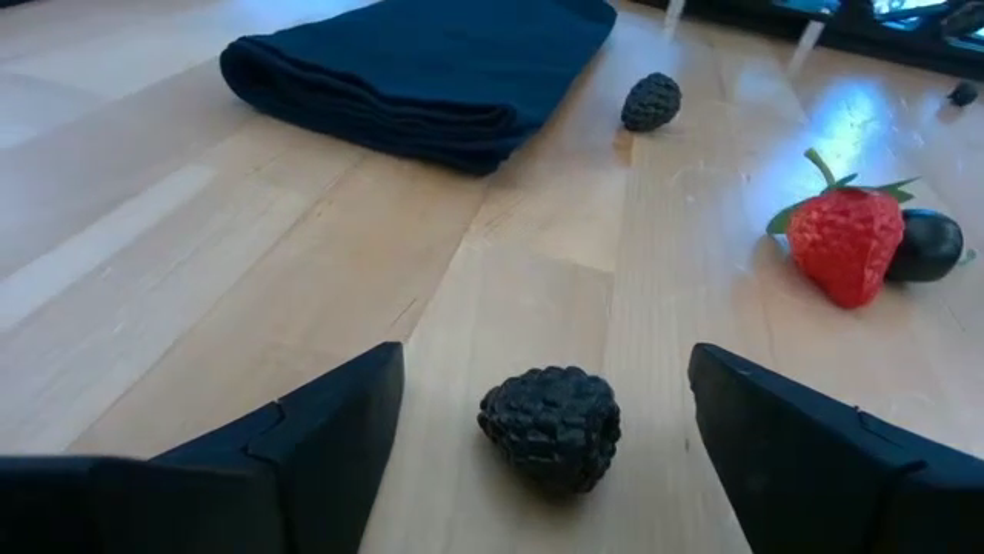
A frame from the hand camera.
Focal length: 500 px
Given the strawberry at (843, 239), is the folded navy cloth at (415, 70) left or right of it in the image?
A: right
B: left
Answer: B
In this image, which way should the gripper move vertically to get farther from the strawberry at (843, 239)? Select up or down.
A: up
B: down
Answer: B
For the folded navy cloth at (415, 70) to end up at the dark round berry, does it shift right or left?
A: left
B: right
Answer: B
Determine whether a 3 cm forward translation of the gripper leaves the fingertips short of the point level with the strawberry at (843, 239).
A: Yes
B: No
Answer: A
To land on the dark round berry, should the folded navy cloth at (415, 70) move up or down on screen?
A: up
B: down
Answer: B
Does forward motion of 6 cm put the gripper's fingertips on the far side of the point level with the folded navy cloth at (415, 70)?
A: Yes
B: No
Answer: B
